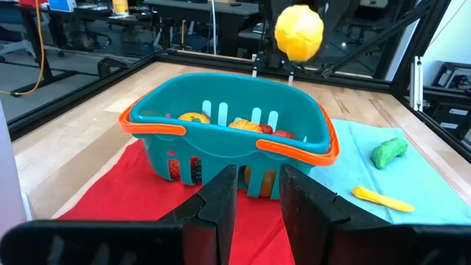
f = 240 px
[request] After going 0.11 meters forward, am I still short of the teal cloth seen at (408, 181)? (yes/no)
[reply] yes
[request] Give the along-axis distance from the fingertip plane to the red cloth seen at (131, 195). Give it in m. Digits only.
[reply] 0.14
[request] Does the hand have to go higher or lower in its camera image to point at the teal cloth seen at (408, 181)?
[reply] down
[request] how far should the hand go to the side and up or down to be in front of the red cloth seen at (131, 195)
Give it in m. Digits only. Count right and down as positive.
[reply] (-0.13, 0.10)
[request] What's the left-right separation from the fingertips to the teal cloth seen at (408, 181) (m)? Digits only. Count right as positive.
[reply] 0.24
